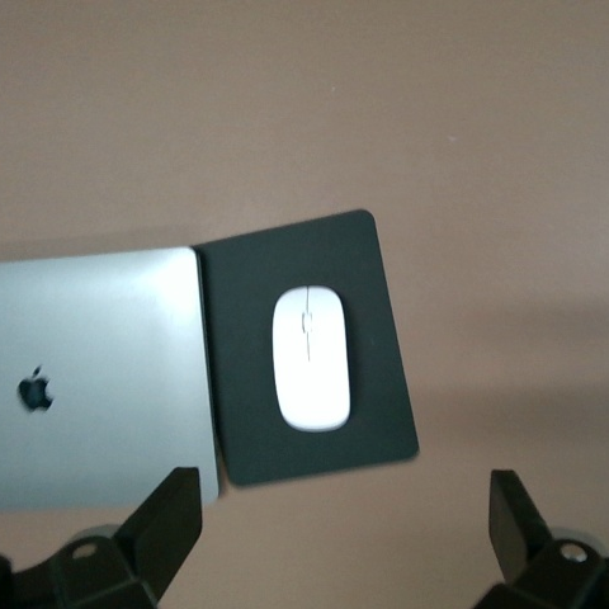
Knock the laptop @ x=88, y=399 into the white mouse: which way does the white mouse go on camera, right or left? right
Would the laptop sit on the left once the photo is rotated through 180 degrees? no
